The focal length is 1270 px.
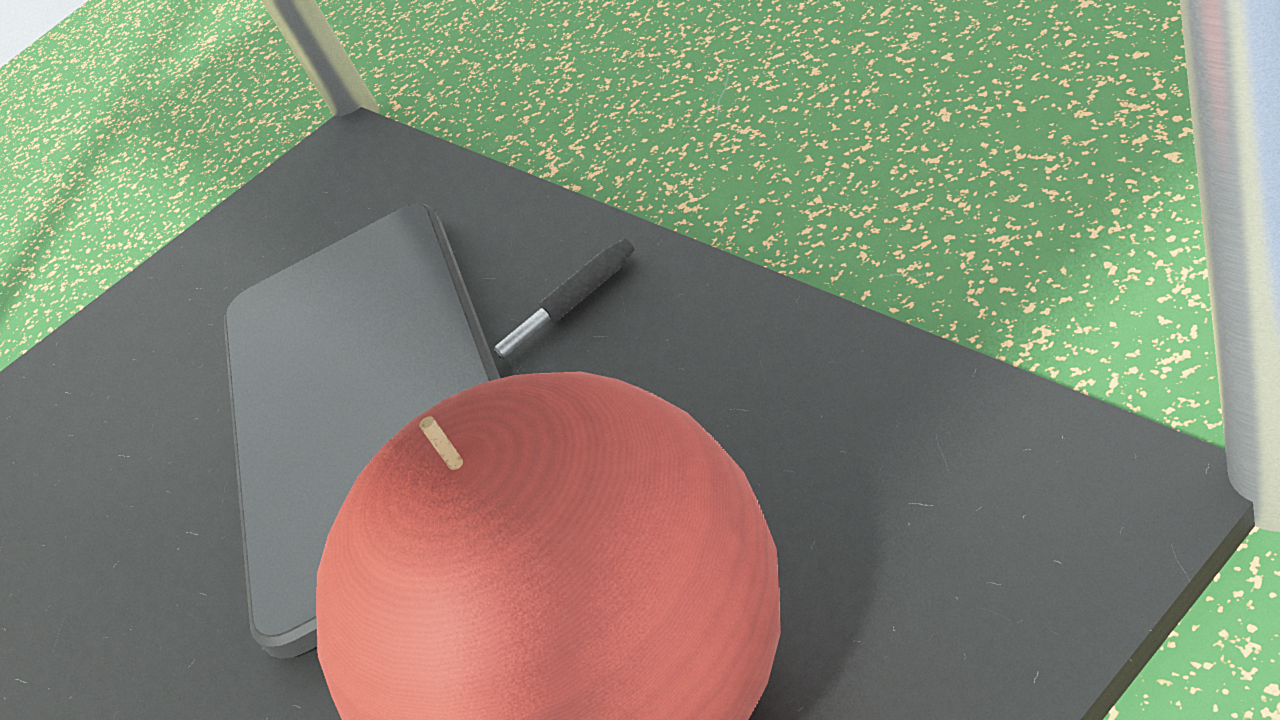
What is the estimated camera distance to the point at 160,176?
1.754 feet

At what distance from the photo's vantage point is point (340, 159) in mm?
467

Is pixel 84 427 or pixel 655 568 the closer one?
pixel 655 568

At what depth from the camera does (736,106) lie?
1.337 feet

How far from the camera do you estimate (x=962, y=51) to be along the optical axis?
383mm

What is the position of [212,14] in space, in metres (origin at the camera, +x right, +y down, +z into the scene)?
(-0.220, -0.178, 0.654)

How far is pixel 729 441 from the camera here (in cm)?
29.3

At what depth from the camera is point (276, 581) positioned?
0.304 meters

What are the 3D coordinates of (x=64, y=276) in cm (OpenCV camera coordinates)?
(-22.7, -3.3, 50.1)

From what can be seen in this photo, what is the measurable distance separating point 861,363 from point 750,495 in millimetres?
85

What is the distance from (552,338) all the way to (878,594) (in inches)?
5.11

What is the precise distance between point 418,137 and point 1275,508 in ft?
1.041

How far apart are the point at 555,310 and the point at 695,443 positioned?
0.452 feet

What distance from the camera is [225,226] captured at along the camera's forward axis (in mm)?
463

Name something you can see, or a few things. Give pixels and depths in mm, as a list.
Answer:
- phone (336, 394): 349 mm

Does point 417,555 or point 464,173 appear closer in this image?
point 417,555

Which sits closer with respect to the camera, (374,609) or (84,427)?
(374,609)

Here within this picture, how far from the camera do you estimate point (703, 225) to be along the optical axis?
36.9 centimetres
